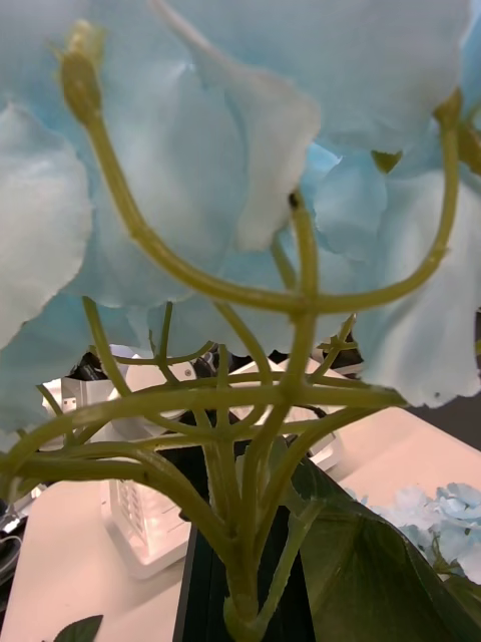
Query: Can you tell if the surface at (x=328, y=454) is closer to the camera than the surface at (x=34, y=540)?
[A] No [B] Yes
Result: B
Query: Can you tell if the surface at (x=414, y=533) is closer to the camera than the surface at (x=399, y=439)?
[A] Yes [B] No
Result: A
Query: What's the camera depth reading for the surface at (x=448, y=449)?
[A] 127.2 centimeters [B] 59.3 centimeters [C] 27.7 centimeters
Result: B
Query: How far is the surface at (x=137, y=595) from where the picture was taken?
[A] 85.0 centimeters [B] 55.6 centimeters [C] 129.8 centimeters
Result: B
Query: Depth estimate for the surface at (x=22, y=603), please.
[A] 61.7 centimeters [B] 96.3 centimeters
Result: A
